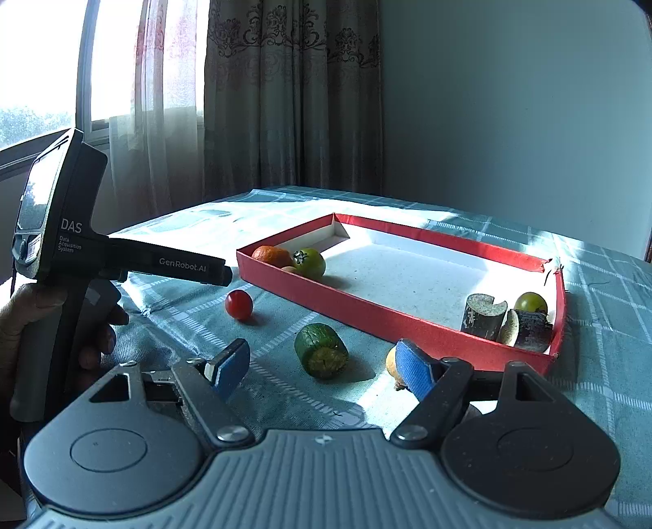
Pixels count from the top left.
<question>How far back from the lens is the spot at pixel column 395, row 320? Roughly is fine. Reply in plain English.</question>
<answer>Somewhere near 22 cm.</answer>
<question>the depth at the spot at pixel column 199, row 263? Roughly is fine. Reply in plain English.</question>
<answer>Maybe 19 cm.</answer>
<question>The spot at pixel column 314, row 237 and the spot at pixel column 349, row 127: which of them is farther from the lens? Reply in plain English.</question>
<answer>The spot at pixel column 349, row 127 lies farther out.</answer>
